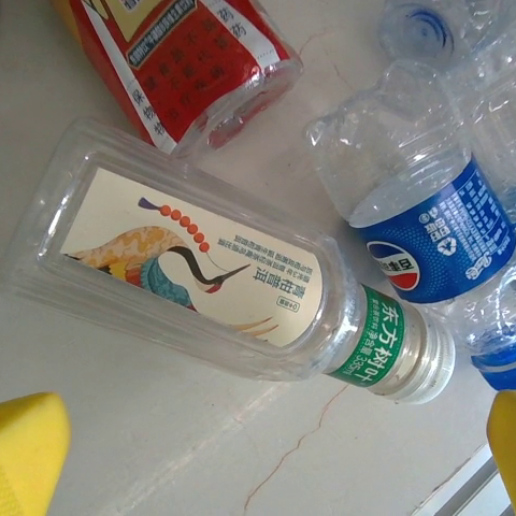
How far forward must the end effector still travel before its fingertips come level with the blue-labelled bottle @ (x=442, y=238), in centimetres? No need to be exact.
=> 8 centimetres
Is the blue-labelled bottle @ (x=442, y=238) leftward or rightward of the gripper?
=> right
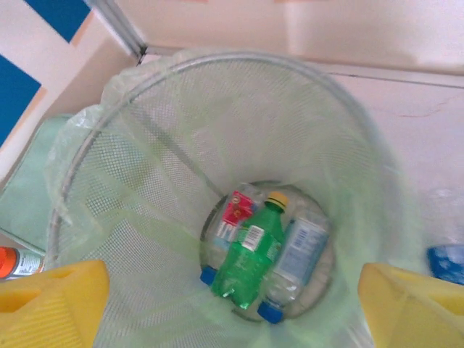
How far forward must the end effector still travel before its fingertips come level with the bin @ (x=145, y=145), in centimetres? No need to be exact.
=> 20 centimetres
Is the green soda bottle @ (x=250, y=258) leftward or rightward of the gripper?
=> right
